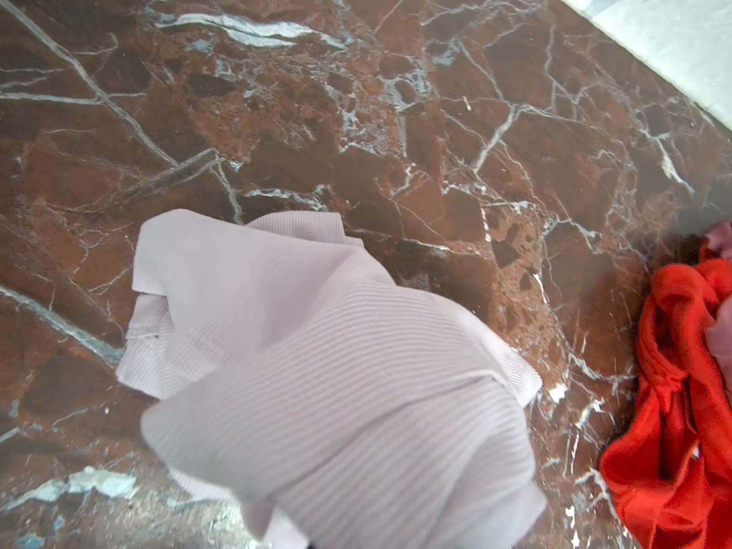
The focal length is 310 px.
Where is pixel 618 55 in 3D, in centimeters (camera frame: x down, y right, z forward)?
(-23.2, 28.6, 33.5)

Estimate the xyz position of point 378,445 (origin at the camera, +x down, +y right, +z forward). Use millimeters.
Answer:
(45, 4, 87)

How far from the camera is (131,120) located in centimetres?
19.4

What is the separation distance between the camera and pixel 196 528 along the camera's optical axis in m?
0.189

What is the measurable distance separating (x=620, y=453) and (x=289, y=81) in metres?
0.416

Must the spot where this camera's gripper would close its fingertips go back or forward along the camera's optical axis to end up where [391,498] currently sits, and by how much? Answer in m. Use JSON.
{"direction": "back", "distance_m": 0.027}

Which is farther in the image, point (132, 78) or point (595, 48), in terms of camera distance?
point (595, 48)

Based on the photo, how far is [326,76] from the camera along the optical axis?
0.232 m

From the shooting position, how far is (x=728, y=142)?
390 mm

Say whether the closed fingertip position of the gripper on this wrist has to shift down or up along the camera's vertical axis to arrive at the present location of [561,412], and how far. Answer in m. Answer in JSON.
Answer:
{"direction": "down", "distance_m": 0.068}

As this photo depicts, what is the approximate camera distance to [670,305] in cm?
28.4

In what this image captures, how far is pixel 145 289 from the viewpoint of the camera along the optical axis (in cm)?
18.1

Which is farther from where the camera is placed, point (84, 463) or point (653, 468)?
point (653, 468)

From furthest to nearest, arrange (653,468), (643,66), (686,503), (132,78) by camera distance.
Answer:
(643,66) → (653,468) → (686,503) → (132,78)

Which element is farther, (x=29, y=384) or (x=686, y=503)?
(x=686, y=503)

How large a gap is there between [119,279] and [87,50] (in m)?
0.129

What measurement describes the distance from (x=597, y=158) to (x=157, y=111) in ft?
1.285

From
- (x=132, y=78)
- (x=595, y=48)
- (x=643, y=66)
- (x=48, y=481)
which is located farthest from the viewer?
(x=643, y=66)

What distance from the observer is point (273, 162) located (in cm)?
21.7

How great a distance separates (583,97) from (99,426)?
47.5cm

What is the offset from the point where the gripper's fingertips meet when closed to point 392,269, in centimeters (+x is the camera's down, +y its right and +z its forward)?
(-5.4, 1.7, 14.3)

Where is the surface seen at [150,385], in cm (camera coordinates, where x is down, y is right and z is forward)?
(5.7, -11.9, 17.6)

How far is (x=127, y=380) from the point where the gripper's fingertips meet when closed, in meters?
0.158

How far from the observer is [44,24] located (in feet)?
0.607

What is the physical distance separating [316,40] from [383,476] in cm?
26.5

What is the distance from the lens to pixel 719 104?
1.284ft

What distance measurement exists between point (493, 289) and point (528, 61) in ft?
0.702
